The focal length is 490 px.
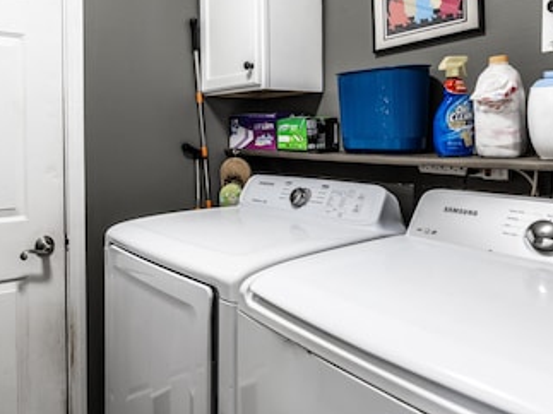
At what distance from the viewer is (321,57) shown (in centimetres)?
207

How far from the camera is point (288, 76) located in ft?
6.42

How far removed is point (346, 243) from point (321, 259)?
21 centimetres

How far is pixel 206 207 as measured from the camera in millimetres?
2227

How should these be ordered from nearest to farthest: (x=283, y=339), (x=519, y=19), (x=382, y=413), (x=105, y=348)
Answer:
(x=382, y=413) → (x=283, y=339) → (x=519, y=19) → (x=105, y=348)

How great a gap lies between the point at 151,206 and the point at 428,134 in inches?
44.8

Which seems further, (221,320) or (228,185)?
(228,185)

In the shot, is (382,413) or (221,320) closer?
(382,413)

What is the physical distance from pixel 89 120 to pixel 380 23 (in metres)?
1.18

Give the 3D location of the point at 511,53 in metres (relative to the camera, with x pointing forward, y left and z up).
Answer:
(1.55, -0.69, 0.47)

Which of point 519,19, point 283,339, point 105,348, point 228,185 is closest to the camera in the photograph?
point 283,339

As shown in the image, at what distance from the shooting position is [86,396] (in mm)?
1976

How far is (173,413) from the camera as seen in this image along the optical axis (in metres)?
1.39

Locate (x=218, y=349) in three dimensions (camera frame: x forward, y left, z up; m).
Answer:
(1.24, 0.15, -0.34)

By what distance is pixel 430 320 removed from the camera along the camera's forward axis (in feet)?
3.04

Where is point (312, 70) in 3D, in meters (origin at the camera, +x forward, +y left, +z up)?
(2.05, -0.14, 0.57)

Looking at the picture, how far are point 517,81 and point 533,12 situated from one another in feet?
0.82

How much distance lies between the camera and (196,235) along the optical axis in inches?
60.1

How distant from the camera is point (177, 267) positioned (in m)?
1.32

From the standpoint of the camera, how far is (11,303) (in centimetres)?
175

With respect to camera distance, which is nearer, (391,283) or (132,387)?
(391,283)

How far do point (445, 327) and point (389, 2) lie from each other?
4.37 ft

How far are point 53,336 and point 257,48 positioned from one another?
4.47 feet
